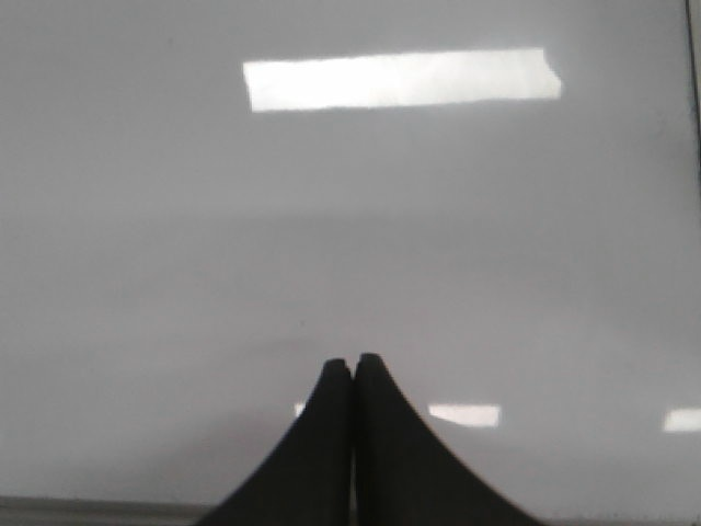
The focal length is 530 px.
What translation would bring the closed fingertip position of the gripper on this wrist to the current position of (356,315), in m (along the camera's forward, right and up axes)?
(0.049, 0.000, 0.012)

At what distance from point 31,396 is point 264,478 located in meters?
0.126

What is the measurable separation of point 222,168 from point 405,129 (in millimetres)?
60

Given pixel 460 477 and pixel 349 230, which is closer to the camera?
pixel 460 477

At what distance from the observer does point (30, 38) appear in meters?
0.177

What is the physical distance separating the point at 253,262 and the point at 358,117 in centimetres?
5.8

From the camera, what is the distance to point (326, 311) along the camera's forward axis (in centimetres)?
16.7

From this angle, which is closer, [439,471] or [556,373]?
[439,471]

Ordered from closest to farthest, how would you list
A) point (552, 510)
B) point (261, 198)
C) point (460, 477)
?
point (460, 477)
point (552, 510)
point (261, 198)

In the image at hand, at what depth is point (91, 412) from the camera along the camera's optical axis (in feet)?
0.530

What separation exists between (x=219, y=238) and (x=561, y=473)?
4.84 inches

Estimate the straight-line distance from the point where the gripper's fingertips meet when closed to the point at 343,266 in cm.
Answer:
5.8

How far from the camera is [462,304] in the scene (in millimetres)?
167

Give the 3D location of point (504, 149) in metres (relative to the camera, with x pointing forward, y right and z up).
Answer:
(0.172, 0.048, 0.033)

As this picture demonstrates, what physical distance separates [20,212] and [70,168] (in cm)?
2.1

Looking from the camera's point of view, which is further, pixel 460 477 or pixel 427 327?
pixel 427 327

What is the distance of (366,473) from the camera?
0.086 m

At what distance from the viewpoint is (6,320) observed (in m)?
0.166

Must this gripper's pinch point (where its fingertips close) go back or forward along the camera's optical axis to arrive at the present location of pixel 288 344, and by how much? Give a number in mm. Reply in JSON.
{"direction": "forward", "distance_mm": 48}

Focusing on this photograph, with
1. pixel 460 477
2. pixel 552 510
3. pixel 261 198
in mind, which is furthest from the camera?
pixel 261 198

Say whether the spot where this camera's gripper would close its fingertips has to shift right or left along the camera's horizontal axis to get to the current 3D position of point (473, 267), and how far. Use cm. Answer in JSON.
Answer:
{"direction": "right", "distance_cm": 3.7}

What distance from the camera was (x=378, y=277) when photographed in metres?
0.168

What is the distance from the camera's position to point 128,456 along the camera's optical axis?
0.514 feet

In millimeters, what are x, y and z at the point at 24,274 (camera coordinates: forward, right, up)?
(169, -103, -7)

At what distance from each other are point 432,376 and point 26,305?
127 mm

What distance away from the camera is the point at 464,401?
6.38 inches

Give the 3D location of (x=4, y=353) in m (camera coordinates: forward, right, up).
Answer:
(0.165, -0.107, -0.031)
